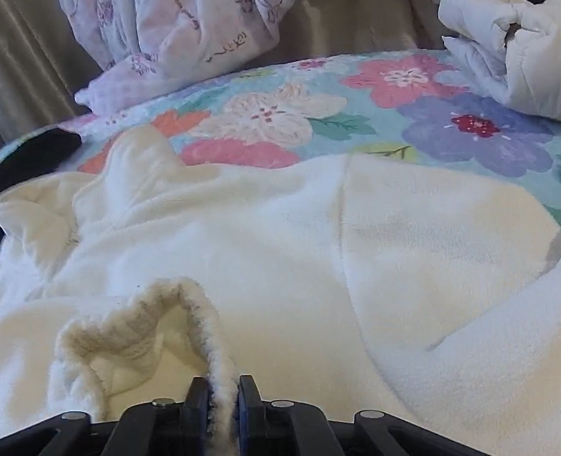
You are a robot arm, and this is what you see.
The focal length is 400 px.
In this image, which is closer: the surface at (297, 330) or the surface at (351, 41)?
The surface at (297, 330) is in front.
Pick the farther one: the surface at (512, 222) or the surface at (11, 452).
The surface at (512, 222) sits farther back.
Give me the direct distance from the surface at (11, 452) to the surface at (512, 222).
Close to 24.0 cm.
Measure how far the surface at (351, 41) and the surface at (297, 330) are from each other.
Somewhere around 76.5 cm.
